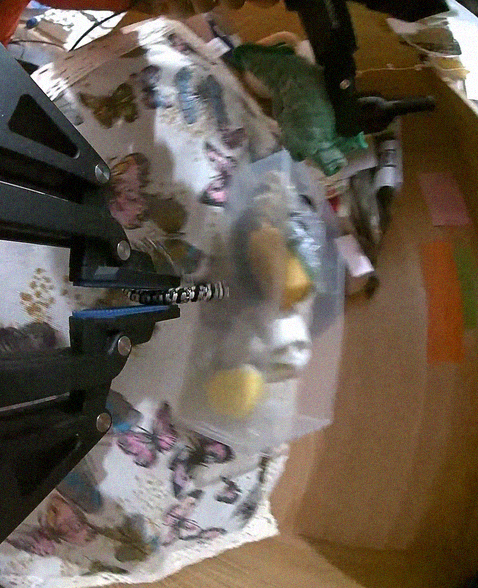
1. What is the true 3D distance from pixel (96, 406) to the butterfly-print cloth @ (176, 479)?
approximately 15.5 cm
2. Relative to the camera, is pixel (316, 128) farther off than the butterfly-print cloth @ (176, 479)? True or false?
false
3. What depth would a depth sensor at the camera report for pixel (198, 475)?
approximately 18.0 cm
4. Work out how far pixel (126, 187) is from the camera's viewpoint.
approximately 14.1 cm
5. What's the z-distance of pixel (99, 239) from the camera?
approximately 6.7 cm
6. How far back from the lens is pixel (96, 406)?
approximately 6.4 cm
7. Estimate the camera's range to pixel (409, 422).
approximately 25.7 cm
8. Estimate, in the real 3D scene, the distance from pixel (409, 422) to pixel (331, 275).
approximately 25.0 cm
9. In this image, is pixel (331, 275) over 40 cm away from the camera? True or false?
false
